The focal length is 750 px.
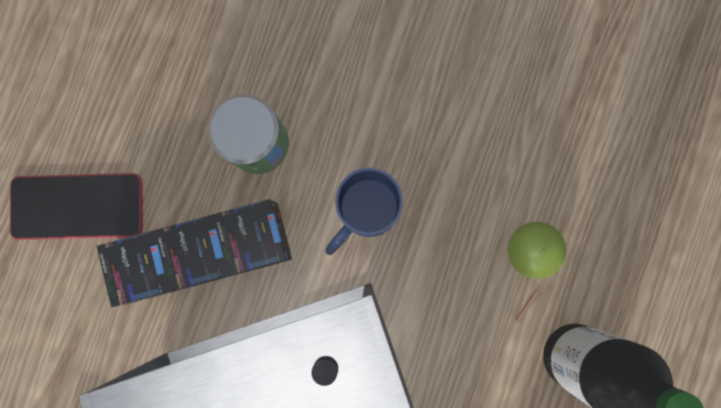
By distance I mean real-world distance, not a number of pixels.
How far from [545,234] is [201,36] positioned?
466 millimetres

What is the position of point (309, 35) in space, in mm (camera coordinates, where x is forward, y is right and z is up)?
(894, -61, 202)

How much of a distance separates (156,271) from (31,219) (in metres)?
0.19

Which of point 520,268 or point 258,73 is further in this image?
point 258,73

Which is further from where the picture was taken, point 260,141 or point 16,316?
point 16,316

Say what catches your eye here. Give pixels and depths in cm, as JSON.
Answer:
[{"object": "cap", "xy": [325, 371], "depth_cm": 59.9}, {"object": "mug", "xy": [366, 205], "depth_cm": 87.6}]

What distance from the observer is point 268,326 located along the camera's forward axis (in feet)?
2.83

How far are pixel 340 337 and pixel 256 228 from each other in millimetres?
228

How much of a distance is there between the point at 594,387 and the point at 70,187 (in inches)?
24.32

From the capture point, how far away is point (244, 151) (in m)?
0.78

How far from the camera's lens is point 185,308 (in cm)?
87.5

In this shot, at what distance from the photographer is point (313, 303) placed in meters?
0.86

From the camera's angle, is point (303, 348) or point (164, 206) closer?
point (303, 348)

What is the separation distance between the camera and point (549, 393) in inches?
33.98

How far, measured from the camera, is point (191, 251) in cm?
81.0

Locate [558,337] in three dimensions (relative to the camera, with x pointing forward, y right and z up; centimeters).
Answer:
(83.3, 22.1, -15.0)

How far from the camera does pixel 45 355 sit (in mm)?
874

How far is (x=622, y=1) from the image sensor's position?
0.89 meters
